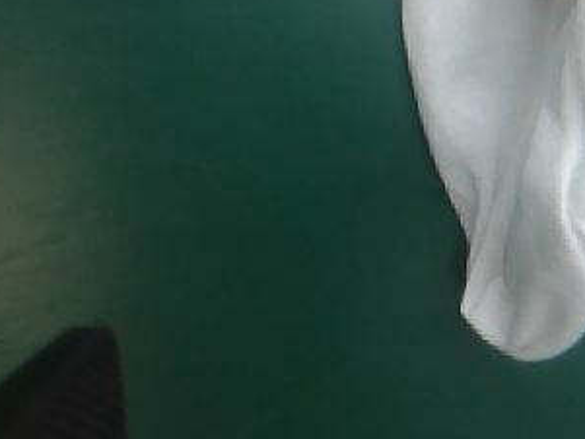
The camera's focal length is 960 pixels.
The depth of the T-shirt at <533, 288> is 204 mm.
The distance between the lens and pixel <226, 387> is 234 mm.
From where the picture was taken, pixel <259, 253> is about 227 mm away.
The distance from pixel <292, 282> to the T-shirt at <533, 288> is 56 mm.
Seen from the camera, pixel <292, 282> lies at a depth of 228 mm.
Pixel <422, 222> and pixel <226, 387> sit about 61 mm from each other.
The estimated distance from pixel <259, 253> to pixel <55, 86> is 60 mm.
